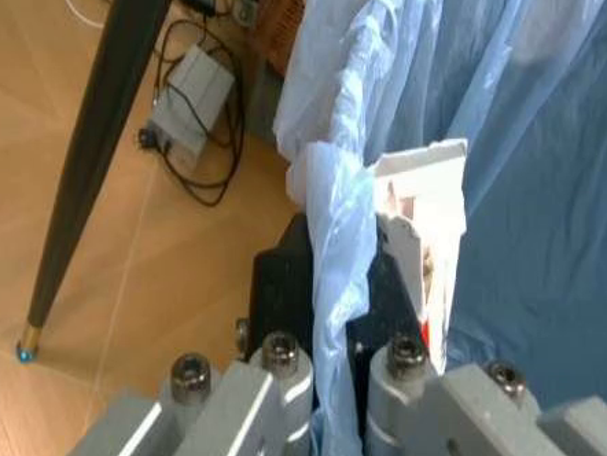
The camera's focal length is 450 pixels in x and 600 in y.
Q: Depth estimate for point (162, 346), please.
A: Maybe 86.7 cm.
Q: How far does point (187, 312) lie from the point of view of this shot?
A: The camera is 92.2 cm from point (187, 312).
Q: Less than 200 cm from the camera: is that where point (161, 203) is? True or false?
A: true
Q: How far is point (147, 172) from me, looking through this camera?
A: Looks like 100.7 cm.
Q: From where this photo was taken, how far away is point (209, 110)?
A: Maybe 111.0 cm.
Q: How far does the camera sit from point (139, 235)?
A: Looks like 93.6 cm.
Q: Checking: how far is point (4, 202) from point (139, 235)?
A: ~25.4 cm
